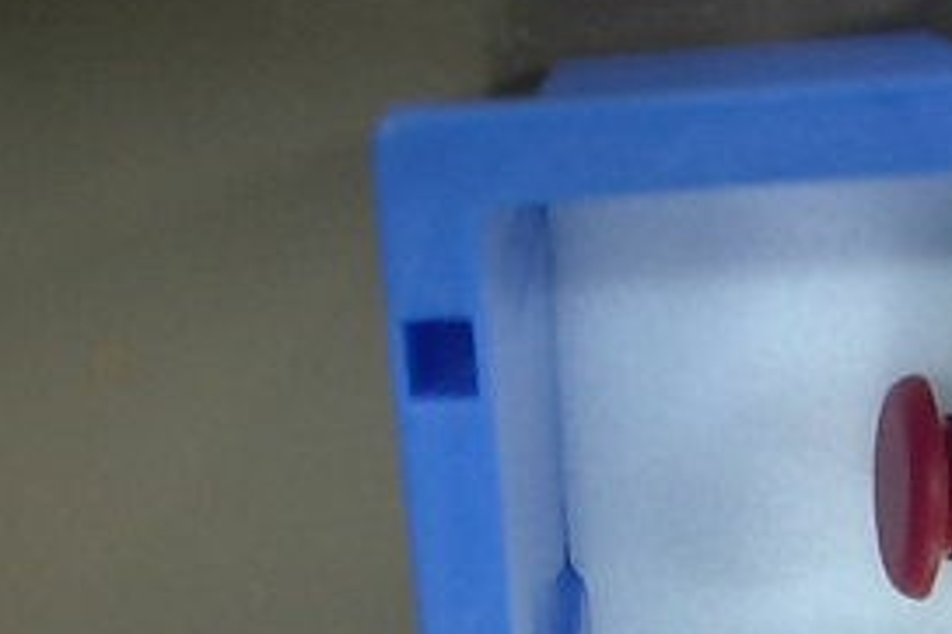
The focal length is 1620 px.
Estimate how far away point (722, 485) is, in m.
0.287
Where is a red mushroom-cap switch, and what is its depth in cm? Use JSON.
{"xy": [922, 460], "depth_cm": 24.8}
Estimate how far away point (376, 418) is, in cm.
31.7
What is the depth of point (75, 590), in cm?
33.8
